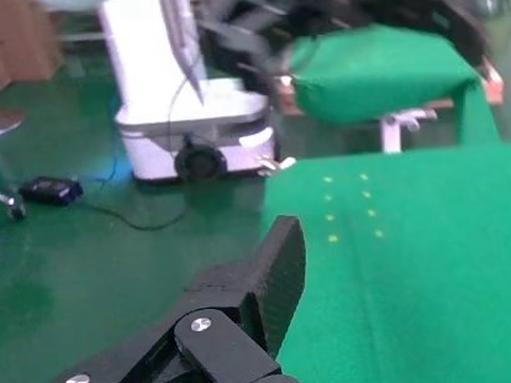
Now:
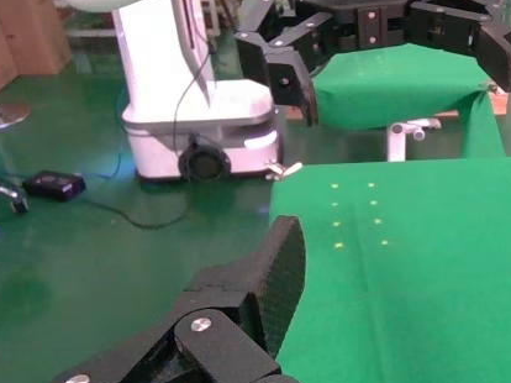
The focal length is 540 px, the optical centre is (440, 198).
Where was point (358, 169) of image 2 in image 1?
[351, 162]
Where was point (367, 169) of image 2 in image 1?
[360, 162]
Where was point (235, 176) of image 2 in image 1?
[232, 174]
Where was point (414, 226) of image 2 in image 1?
[409, 217]
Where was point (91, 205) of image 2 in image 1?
[89, 209]
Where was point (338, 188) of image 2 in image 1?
[332, 182]
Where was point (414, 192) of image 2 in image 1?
[407, 182]
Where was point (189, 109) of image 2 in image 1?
[182, 109]
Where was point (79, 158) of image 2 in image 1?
[75, 163]
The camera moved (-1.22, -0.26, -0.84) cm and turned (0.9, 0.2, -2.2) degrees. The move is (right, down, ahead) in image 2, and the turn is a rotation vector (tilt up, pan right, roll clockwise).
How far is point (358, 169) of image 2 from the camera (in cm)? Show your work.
In image 1: (351, 162)
Lens distortion: small
With the camera's turn undone = (351, 162) rotated by (-0.9, -0.2, 2.2) degrees = (350, 167)
Shift in x = 350 − 358 = -8 px, too small to triangulate
Depth ≈ 108.5 cm
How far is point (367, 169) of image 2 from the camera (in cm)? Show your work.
In image 1: (360, 162)
Lens distortion: small
With the camera's turn undone = (360, 162) rotated by (-0.9, -0.2, 2.2) degrees = (359, 167)
Shift in x = 359 − 367 = -8 px, too small to triangulate
Depth ≈ 108.7 cm
